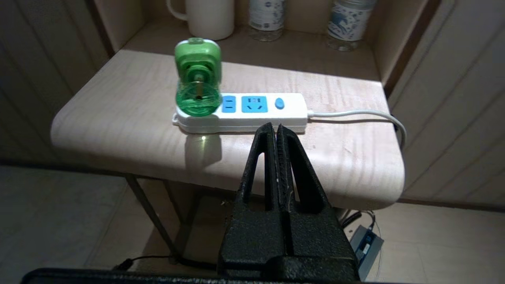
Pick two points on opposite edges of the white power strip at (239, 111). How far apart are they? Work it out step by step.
Actual span ≈ 5.2 cm
Edges: (239, 93), (240, 132)
Span in pixels = √((240 - 239)² + (132 - 93)²) = 39 px
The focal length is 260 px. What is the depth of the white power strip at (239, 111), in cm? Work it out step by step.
Distance from the camera = focal length × actual span / span in pixels = 260 × 5.2 / 39 = 34.7 cm
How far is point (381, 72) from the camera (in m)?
0.419
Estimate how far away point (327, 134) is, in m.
0.332
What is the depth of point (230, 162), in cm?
31.2
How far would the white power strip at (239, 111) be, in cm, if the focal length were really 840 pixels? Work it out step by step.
Distance from the camera = focal length × actual span / span in pixels = 840 × 5.2 / 39 = 112.0 cm
